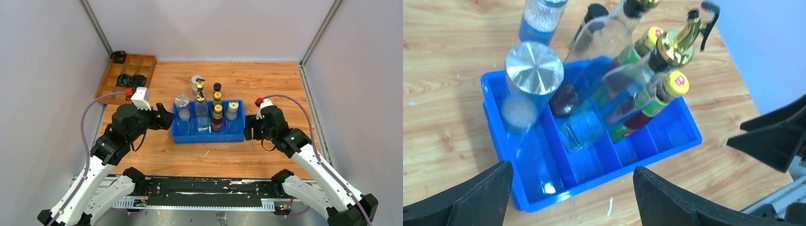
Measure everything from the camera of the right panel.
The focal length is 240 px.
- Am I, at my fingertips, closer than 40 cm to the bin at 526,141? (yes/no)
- Yes
